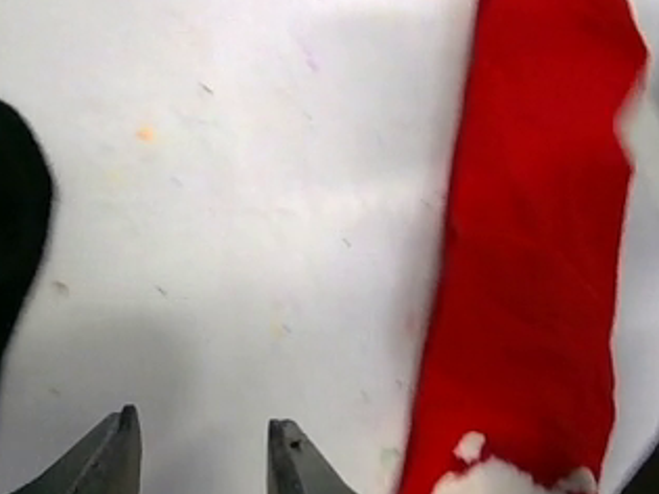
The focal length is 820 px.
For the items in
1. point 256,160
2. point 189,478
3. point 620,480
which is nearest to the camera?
point 189,478

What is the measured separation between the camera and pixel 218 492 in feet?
0.633

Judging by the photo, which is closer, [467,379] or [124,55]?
[124,55]

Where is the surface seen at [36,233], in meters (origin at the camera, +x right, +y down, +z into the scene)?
(-0.063, -0.003, 0.173)

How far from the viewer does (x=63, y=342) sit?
17.5 centimetres

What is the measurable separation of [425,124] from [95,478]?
178 millimetres

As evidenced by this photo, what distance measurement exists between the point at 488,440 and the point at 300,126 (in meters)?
0.104

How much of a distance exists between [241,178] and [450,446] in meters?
0.094

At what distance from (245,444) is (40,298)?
0.063 metres

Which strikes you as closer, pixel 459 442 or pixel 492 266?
pixel 459 442

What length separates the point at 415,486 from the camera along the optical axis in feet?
0.727

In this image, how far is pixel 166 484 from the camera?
185mm

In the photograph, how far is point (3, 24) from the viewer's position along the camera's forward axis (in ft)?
0.588

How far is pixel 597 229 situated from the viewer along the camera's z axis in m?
0.289

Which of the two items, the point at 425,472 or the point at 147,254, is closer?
the point at 147,254

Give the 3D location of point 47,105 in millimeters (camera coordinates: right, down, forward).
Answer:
(-64, -32, 183)

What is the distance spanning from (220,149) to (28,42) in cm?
5.3

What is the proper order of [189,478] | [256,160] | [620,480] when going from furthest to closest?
1. [620,480]
2. [256,160]
3. [189,478]

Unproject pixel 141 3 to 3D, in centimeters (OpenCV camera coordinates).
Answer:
(-4.6, -5.9, 20.2)

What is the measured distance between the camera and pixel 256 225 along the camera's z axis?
21.3 cm

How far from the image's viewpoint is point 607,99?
0.302 meters

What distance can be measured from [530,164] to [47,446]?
0.579 ft

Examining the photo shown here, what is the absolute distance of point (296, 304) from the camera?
21.6 cm
